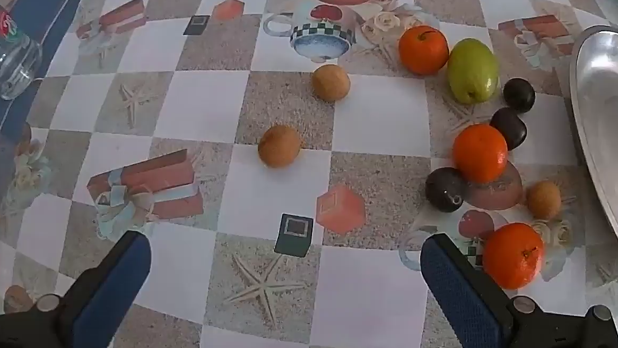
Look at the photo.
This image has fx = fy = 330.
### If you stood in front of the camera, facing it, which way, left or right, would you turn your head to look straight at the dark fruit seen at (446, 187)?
Left

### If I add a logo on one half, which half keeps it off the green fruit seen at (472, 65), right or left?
Left

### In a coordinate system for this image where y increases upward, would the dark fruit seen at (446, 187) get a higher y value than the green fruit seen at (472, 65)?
No

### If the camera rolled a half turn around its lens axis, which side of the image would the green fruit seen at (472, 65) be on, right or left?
Left

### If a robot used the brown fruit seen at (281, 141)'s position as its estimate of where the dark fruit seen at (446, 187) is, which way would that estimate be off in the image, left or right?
Left

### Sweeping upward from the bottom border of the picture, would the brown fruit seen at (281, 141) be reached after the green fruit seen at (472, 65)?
No

